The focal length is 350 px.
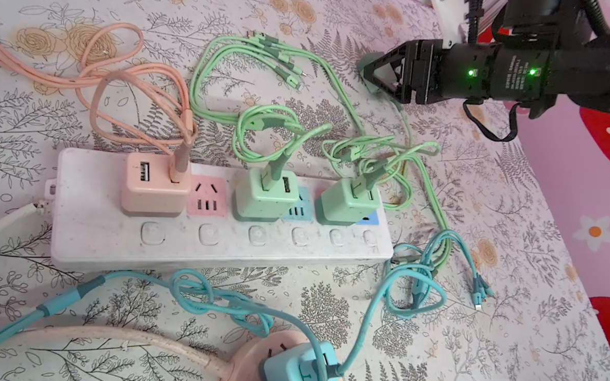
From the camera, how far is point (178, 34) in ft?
1.206

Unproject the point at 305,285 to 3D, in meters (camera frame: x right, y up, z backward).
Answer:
(-0.001, -0.087, -0.329)

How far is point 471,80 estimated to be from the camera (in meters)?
0.407

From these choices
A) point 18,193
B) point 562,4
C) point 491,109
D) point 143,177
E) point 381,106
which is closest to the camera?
point 143,177

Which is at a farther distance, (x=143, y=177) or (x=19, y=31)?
(x=19, y=31)

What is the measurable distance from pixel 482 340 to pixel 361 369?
0.199 metres

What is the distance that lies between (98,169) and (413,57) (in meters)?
0.355

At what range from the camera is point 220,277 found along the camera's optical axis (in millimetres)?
289

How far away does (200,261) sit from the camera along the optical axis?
0.261m

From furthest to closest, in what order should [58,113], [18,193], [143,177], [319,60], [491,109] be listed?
1. [491,109]
2. [319,60]
3. [58,113]
4. [18,193]
5. [143,177]

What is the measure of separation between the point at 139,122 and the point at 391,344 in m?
0.318

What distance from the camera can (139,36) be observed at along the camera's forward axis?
13.25 inches

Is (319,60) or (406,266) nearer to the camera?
(406,266)

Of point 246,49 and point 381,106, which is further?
point 381,106

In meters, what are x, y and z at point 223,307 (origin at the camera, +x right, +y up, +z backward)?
(-0.062, -0.083, -0.253)

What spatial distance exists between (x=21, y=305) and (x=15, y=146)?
0.111 metres

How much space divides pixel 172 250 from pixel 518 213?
1.891 feet

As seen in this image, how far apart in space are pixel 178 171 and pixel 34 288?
12.6 centimetres

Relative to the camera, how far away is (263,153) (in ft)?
1.197

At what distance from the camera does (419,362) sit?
367 millimetres

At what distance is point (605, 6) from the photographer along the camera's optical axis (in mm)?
668

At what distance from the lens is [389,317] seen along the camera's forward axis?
0.369 meters

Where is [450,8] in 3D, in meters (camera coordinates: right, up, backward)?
(0.166, 0.194, -0.424)
